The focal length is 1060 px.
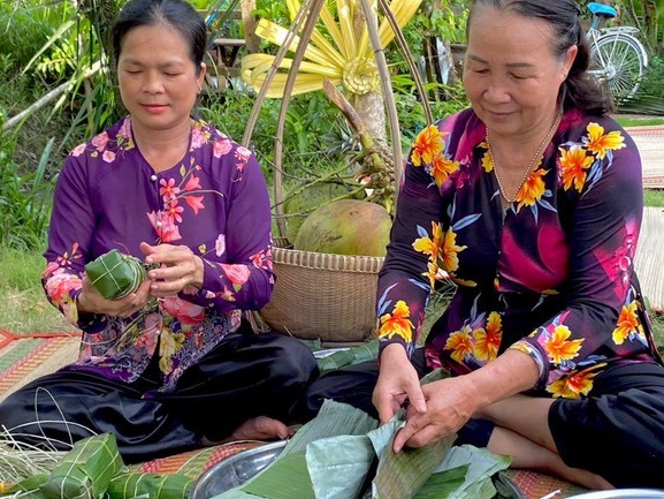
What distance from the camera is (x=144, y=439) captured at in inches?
120

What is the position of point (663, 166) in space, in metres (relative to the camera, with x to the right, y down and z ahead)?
(2.20, -0.55, 7.06)

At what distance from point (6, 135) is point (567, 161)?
422 centimetres

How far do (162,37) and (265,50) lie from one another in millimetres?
4468

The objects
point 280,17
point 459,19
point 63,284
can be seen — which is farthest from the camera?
point 459,19

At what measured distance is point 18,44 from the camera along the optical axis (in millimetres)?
7800

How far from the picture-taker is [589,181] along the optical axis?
264 centimetres

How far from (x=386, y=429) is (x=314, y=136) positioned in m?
3.95

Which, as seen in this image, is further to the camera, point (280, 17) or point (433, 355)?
point (280, 17)

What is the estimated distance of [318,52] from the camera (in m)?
4.42

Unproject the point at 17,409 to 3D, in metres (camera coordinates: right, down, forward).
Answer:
(-0.86, 0.44, 2.89)

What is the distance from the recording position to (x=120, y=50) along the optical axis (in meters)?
2.97

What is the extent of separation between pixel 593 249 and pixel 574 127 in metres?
0.33

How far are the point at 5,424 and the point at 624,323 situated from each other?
167 centimetres

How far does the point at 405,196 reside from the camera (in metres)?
2.92

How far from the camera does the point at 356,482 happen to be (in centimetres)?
229

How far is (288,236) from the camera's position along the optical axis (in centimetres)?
415

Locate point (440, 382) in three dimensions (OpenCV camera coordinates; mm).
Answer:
(253, 309, 2468)

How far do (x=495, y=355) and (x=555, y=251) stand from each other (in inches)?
12.9

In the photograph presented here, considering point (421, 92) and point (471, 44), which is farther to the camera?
point (421, 92)

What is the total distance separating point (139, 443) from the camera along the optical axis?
302 centimetres

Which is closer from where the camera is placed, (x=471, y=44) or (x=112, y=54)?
(x=471, y=44)

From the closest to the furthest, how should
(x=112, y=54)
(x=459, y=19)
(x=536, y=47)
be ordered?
(x=536, y=47), (x=112, y=54), (x=459, y=19)
